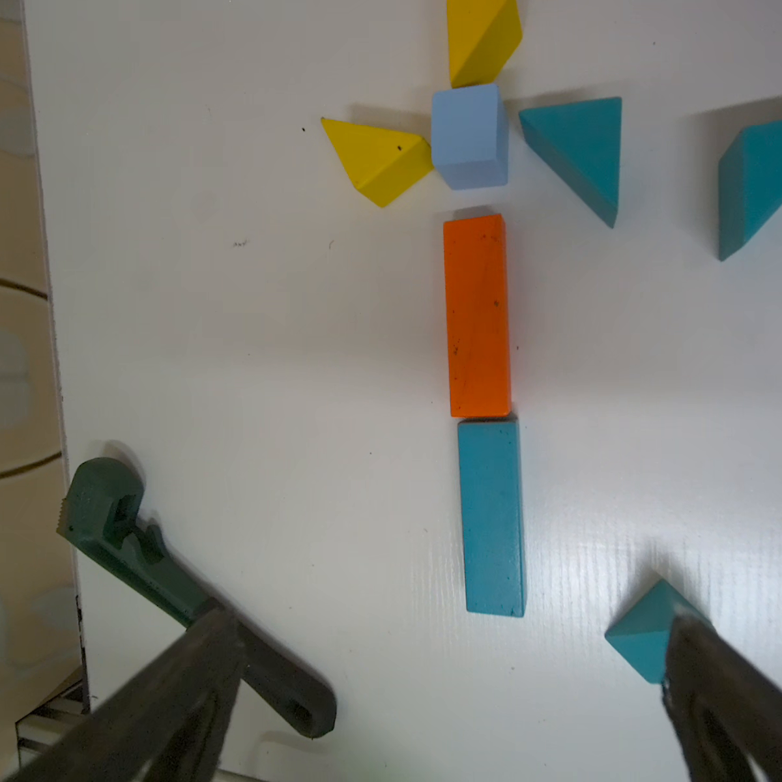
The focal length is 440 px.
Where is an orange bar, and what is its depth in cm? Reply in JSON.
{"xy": [476, 286], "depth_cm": 20.8}
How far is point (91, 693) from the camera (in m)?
0.33
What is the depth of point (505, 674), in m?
0.23
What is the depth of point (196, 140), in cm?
26.6
